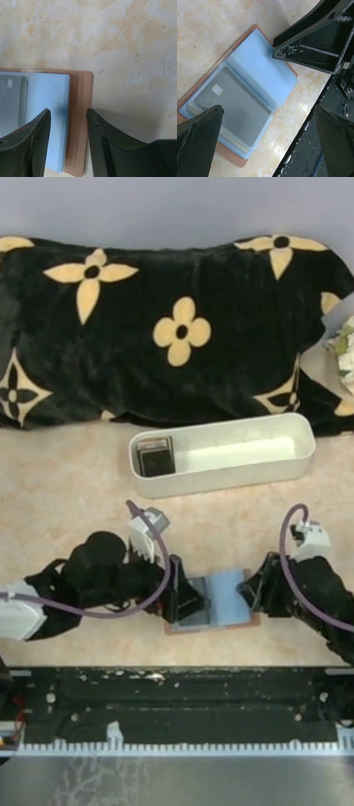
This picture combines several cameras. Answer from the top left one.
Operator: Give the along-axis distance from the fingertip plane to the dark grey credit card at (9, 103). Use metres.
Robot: 0.038 metres
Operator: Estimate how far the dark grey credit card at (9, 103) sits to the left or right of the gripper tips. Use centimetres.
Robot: 7.9 centimetres to the left
